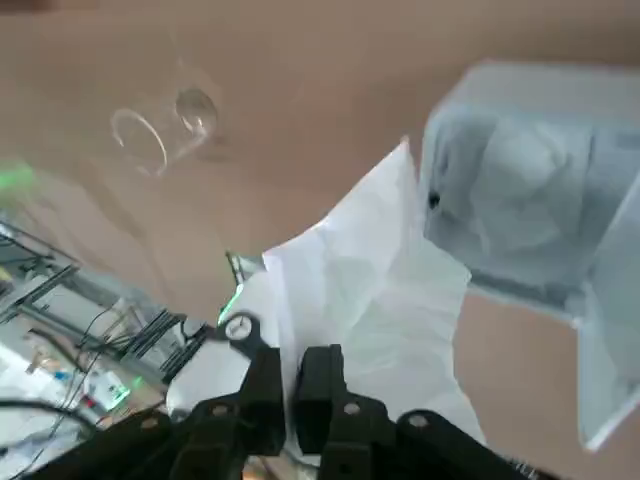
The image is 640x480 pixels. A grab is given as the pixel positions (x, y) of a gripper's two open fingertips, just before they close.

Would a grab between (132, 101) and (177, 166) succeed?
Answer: Yes

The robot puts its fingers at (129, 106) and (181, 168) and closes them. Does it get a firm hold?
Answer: Yes

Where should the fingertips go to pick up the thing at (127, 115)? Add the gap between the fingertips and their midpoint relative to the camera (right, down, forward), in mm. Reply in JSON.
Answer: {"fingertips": [[139, 94], [184, 165]], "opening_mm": 90, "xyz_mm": [-189, -133, 453]}

